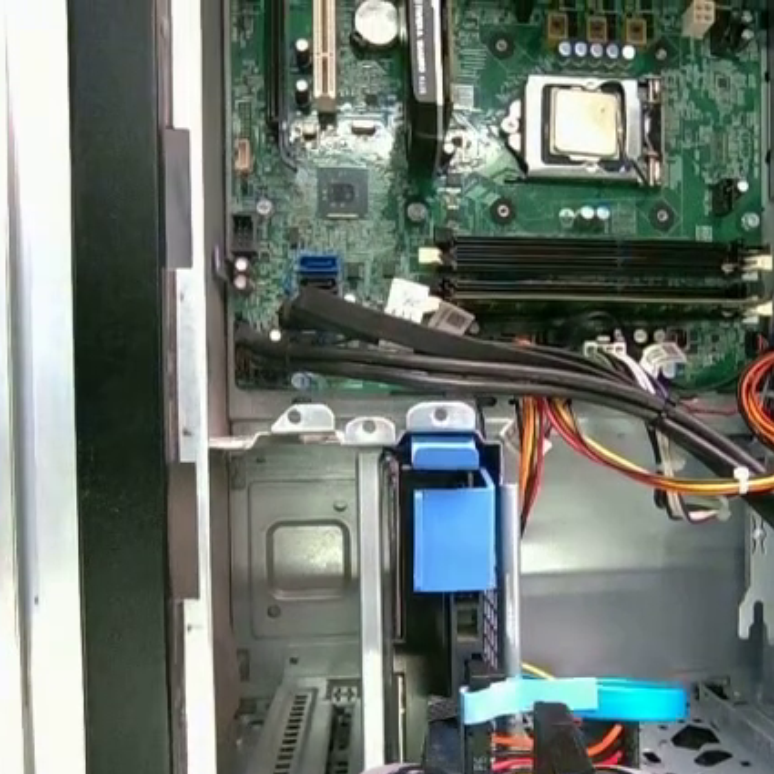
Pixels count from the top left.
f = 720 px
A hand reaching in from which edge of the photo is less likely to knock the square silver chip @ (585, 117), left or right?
Left

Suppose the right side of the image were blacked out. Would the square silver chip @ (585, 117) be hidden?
Yes

